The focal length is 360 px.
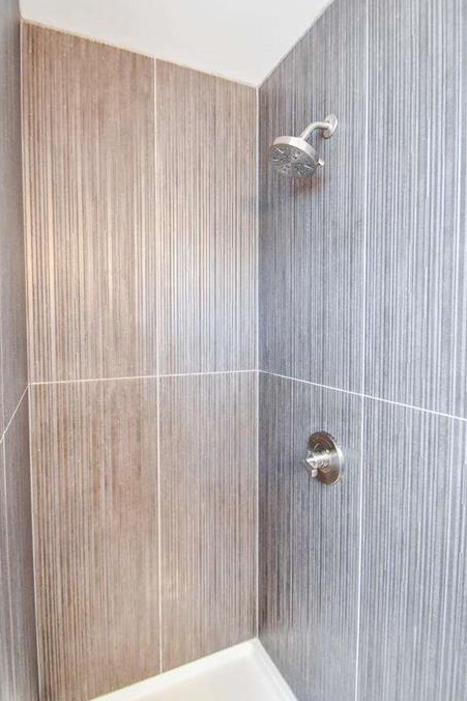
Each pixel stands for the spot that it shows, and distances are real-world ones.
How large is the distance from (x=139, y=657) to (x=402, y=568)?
0.91 m

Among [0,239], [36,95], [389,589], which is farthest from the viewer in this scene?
[36,95]

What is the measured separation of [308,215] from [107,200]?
568 mm

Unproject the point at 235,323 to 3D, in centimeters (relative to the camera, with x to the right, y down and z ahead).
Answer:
(1, -9, 123)

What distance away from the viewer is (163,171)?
1104mm

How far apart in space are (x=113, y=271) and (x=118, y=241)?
0.09 metres

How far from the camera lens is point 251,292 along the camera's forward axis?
49.2 inches

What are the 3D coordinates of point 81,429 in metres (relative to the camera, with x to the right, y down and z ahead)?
(-0.43, 0.23, 1.03)

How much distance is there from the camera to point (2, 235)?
0.59m

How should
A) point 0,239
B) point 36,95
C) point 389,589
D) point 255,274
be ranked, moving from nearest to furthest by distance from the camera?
point 0,239
point 389,589
point 36,95
point 255,274

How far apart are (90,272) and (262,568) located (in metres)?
1.12

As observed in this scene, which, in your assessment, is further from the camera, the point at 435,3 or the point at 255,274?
the point at 255,274

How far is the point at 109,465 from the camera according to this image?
1066mm

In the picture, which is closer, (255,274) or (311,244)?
(311,244)

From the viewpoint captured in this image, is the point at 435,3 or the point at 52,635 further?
the point at 52,635

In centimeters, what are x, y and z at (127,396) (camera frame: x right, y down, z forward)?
(-32, 14, 109)

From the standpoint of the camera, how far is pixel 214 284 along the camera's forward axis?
1193 millimetres

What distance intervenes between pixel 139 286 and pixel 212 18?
0.72 m

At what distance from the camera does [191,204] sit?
3.77 ft

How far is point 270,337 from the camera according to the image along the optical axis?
1.18 meters

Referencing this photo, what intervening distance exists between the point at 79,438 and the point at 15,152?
28.4 inches

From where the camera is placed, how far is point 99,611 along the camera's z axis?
3.50 feet

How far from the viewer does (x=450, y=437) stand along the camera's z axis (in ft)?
2.05
